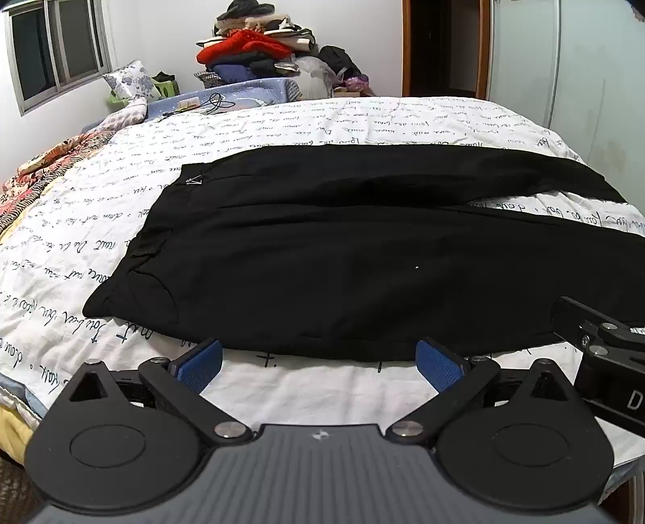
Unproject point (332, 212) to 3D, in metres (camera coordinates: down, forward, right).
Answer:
(-0.059, 0.314, 0.013)

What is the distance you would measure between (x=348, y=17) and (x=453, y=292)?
2.829 metres

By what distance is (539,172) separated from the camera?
0.355m

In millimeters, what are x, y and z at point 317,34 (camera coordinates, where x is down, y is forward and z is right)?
(-2078, 2094, -30)

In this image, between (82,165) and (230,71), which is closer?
(82,165)

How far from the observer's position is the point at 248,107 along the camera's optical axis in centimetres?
101.2

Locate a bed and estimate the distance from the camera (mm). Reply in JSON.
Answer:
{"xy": [306, 121], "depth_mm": 617}

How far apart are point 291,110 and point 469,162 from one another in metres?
0.511

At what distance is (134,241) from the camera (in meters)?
0.317

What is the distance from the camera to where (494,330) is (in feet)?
0.631

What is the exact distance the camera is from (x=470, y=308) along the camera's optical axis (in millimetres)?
210

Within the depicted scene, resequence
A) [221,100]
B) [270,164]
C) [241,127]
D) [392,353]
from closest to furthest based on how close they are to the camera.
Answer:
[392,353], [270,164], [241,127], [221,100]

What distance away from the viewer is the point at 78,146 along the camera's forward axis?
39.72 inches

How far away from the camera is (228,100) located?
1123 millimetres

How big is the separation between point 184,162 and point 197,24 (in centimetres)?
273.6

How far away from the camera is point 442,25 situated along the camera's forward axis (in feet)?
8.942

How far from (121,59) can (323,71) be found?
78.98 inches

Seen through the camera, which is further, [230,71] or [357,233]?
[230,71]
